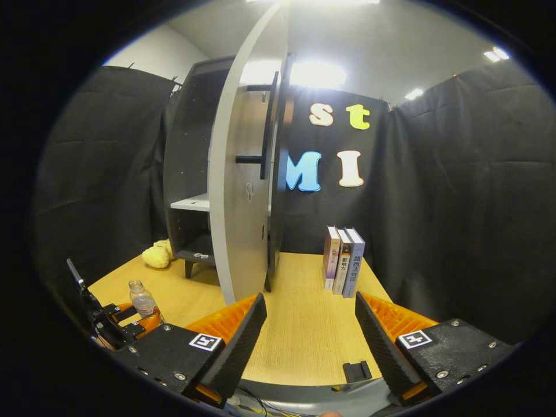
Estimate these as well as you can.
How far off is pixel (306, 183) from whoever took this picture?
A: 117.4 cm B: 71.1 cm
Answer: A
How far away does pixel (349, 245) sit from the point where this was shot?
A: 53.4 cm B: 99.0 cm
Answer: A
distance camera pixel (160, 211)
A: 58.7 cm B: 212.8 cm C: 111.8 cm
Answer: C
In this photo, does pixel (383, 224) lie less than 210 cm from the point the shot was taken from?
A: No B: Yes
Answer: B
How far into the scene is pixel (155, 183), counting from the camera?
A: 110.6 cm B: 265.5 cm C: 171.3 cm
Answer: A
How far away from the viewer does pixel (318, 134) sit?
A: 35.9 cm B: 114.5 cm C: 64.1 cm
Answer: B
